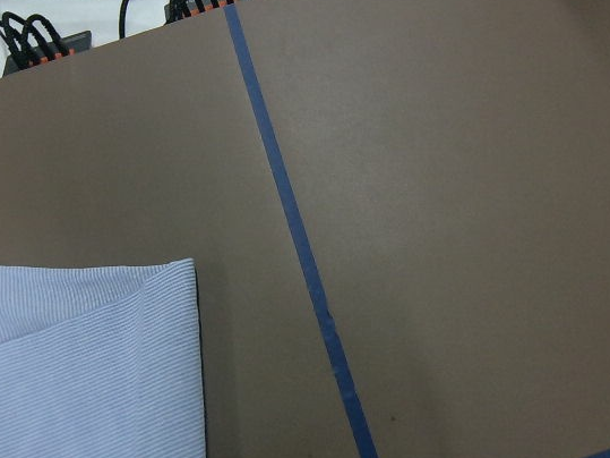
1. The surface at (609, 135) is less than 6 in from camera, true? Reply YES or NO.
NO
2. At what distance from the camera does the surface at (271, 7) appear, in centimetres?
Measured from the camera, the surface at (271, 7) is 43.1 cm away.
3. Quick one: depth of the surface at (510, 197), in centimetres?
Relative to the camera, the surface at (510, 197) sits at a depth of 35.7 cm.
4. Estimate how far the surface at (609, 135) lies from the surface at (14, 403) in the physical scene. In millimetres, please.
Taking depth into account, the surface at (14, 403) and the surface at (609, 135) are 440 mm apart.
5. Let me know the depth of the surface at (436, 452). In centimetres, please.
The distance between the lens and the surface at (436, 452) is 30.8 cm.
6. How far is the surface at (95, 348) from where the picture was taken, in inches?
Measured from the camera, the surface at (95, 348) is 13.5 in away.
